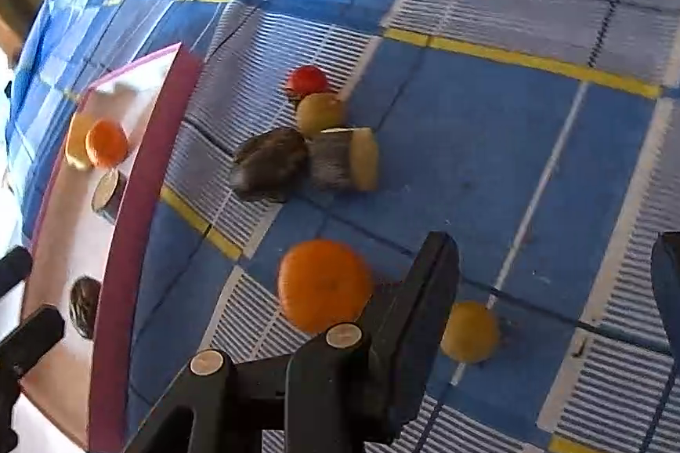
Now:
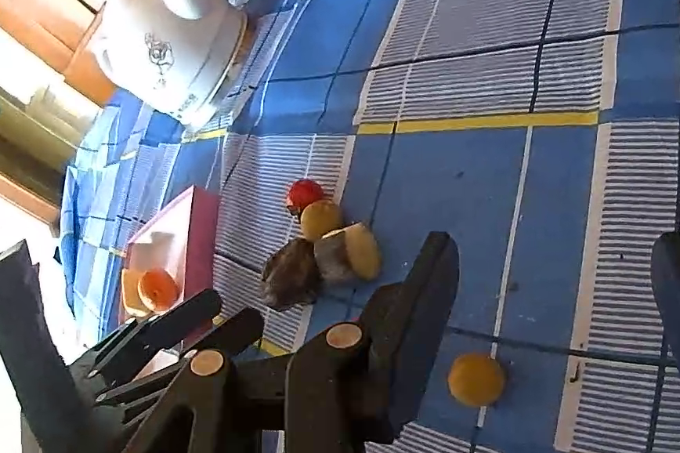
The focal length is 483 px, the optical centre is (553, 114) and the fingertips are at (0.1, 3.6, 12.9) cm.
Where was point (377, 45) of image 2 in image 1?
out of view
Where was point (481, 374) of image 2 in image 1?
[471, 328]
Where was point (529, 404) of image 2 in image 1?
[519, 372]
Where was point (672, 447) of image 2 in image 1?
[668, 446]
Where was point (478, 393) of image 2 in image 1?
[462, 347]
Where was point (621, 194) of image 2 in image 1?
[669, 175]
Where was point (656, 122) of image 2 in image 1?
out of view
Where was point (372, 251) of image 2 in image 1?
[373, 160]
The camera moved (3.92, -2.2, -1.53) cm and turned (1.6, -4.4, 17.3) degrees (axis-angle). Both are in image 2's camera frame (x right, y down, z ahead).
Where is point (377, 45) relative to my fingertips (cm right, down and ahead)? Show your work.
In image 1: out of view, so can't triangulate
Estimated depth ≈ 33.1 cm
Right of the camera ≈ -12.7 cm
Down from the camera ≈ -4.9 cm
Offset = (right, down, depth) − fingertips = (-12.7, -4.9, 33.1) − (0.1, 3.6, 12.9) = (-12.8, -8.5, 20.2) cm
Would closing now pinch that exact spot? no
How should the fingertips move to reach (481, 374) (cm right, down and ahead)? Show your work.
In image 1: (471, 328)
Lens distortion: too large to triangulate
Estimated depth ≈ 17.4 cm
Right of the camera ≈ -2.9 cm
Down from the camera ≈ 10.6 cm
Offset = (right, down, depth) − fingertips = (-2.9, 10.6, 17.4) − (0.1, 3.6, 12.9) = (-3.0, 7.0, 4.5) cm
Would closing now pinch that exact spot? no
